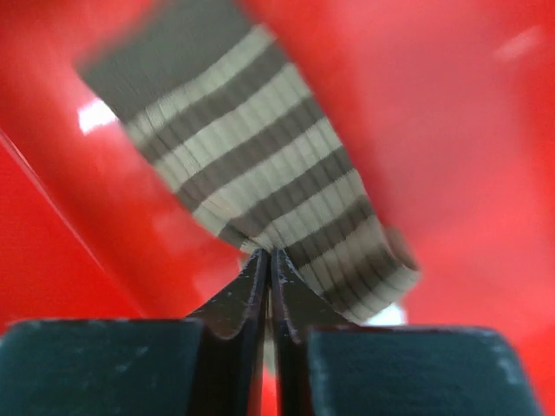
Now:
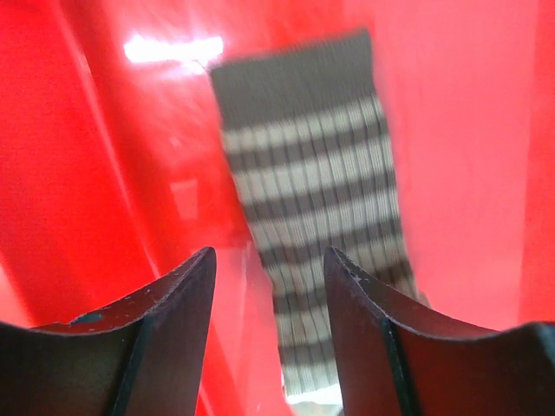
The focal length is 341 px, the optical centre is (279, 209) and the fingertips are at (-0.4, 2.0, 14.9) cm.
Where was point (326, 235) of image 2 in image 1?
[266, 193]
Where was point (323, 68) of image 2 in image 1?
[190, 22]
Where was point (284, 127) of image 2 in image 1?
[174, 98]
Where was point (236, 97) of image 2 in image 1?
[118, 91]
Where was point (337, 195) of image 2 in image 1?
[261, 146]
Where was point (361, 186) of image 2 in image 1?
[284, 129]
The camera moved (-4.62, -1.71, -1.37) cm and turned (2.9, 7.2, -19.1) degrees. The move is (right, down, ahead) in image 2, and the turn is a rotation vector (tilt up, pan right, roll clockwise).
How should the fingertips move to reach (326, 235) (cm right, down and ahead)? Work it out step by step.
In image 1: (266, 193)
Lens distortion: small
With the camera's turn undone = (266, 193) rotated by (-2.9, -7.2, 19.1) degrees = (227, 199)
Disparity in x = 227 − 326 = -99 px
Pixels from centre = 227 − 279 = -52 px
Depth = (focal length × move right − pixels from centre × move ahead) ÷ disparity = (341 × (-4.62) − (-52) × (-1.37)) ÷ (-99) = (-1575.42 − 71.24) ÷ (-99) = -1646.66 ÷ (-99) = 16.6 cm
Right of the camera = (x − centre x) × depth ÷ focal length = (326 − 279) × 16.6 ÷ 341 = 2.3 cm
Down from the camera = (y − centre y) × depth ÷ focal length = (235 − 209) × 16.6 ÷ 341 = 1.3 cm
From the fingertips = (right, down, depth) − fingertips = (2.3, 1.3, 16.6) − (-0.4, 2.0, 14.9) = (2.7, -0.7, 1.7) cm
Between the fingers? no
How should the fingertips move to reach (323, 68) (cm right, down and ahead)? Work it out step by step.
In image 1: (190, 22)
Lens distortion: small
With the camera's turn undone = (190, 22) rotated by (-2.9, -7.2, 19.1) degrees = (211, 13)
Disparity in x = 211 − 323 = -112 px
Pixels from centre = 211 − 279 = -68 px
Depth = (focal length × move right − pixels from centre × move ahead) ÷ disparity = (341 × (-4.62) − (-68) × (-1.37)) ÷ (-112) = (-1575.42 − 93.16) ÷ (-112) = -1668.58 ÷ (-112) = 14.9 cm
Right of the camera = (x − centre x) × depth ÷ focal length = (323 − 279) × 14.9 ÷ 341 = 1.9 cm
Down from the camera = (y − centre y) × depth ÷ focal length = (68 − 209) × 14.9 ÷ 341 = -6.2 cm
From the fingertips = (right, down, depth) − fingertips = (1.9, -6.2, 14.9) − (-0.4, 2.0, 14.9) = (2.3, -8.2, 0.0) cm
Between the fingers? no
